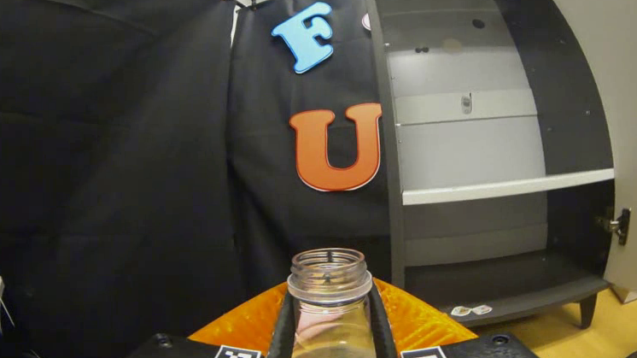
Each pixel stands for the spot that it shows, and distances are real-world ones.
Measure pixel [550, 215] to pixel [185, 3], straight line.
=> 133.9 cm
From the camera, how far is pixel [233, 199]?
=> 90.4 cm
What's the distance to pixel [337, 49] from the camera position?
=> 84.9 cm
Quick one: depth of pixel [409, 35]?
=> 56.1 cm
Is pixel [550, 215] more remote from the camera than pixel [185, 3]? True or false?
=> false
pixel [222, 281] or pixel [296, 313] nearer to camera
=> pixel [296, 313]
